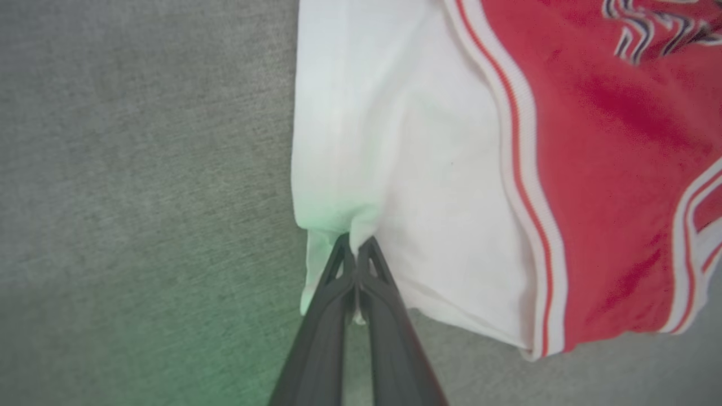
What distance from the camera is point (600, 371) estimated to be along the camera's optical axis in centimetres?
13.5

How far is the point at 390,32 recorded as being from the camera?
0.110m

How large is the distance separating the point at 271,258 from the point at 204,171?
0.039 meters

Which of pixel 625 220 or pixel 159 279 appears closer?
pixel 159 279

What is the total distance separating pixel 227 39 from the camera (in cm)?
10.3

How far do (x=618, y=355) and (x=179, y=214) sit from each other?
21.8 cm

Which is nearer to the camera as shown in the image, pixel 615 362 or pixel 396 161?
pixel 396 161

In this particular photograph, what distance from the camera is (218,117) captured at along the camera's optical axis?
0.100 metres

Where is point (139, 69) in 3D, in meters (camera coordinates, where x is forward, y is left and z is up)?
(0.096, 0.080, 0.053)

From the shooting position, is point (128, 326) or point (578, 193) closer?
point (128, 326)

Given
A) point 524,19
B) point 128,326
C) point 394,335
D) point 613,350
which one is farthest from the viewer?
point 613,350

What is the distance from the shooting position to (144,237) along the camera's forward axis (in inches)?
3.65

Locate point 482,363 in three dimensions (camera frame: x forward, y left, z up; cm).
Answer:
(11.8, -5.3, -6.5)

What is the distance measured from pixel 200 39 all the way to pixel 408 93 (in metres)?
0.081

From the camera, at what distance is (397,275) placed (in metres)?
0.104

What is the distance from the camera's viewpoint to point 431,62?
112 millimetres

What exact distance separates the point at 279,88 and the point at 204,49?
3.1cm

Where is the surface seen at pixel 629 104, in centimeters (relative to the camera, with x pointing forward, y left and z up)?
(12.0, -12.4, 5.1)

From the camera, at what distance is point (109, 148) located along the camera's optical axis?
92 millimetres

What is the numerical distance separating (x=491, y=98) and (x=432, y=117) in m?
0.028

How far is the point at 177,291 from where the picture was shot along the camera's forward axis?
9.4 cm

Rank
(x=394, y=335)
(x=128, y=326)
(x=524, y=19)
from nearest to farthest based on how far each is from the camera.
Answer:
(x=394, y=335)
(x=128, y=326)
(x=524, y=19)

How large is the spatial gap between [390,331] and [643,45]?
186 mm
